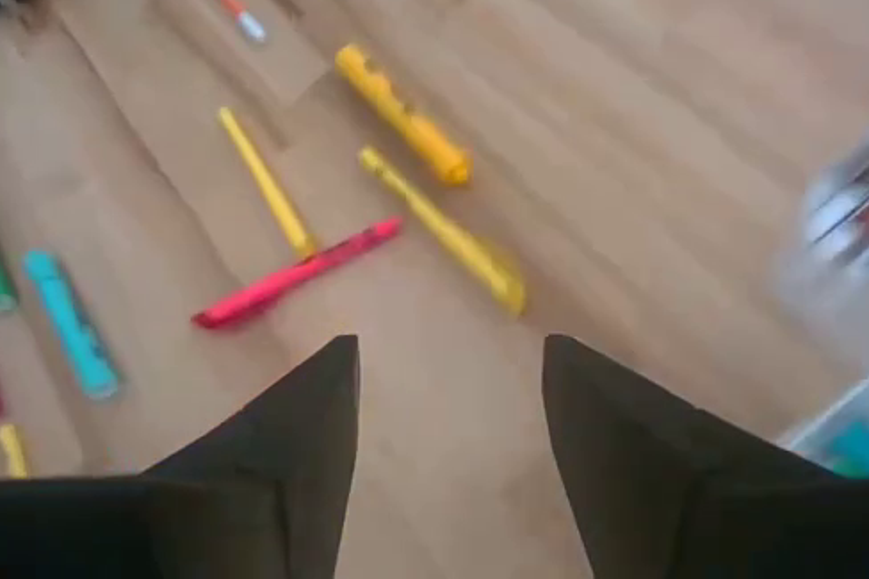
Say how the jaws should travel, in their own frame, to arrive at the orange-yellow highlighter at x=405, y=113. Measure in meters. Answer in JSON. Count right and up and forward as positive. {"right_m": -0.009, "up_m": 0.018, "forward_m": 0.255}
